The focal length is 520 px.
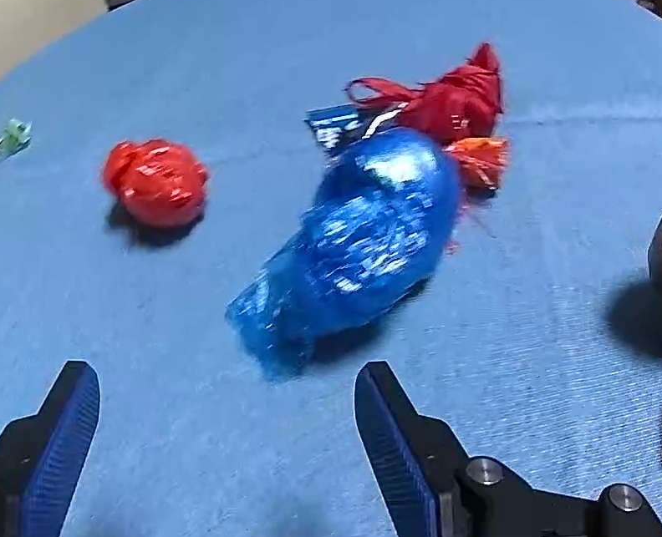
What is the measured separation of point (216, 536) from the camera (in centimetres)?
18.9

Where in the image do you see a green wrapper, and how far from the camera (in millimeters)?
(2, 143), 400 millimeters

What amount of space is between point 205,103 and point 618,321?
0.333 meters

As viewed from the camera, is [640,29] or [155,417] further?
[640,29]

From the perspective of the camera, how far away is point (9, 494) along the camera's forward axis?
6.3 cm

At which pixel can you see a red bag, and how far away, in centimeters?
(450, 97), 26.2 centimeters

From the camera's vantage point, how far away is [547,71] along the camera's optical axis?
34.8 cm

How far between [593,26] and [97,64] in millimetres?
506

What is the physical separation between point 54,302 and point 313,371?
0.552 ft

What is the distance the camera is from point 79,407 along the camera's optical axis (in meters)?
0.095

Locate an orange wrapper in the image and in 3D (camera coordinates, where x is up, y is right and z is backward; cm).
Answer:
(479, 160), at (5.6, 8.2, -26.5)

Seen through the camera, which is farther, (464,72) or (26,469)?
(464,72)

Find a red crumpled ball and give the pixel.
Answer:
(155, 181)

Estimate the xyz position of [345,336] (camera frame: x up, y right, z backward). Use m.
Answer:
(-0.032, 0.007, -0.243)

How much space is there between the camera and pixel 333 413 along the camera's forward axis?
0.219 metres

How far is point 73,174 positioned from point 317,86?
205mm

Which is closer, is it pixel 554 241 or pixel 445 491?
pixel 445 491

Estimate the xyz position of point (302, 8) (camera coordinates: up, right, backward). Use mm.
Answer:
(261, -19, -471)

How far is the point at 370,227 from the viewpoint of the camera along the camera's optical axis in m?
0.206

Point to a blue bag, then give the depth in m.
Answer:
(357,242), 0.204 m

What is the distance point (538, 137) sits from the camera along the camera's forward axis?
0.306 m

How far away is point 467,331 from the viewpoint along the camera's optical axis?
0.234m
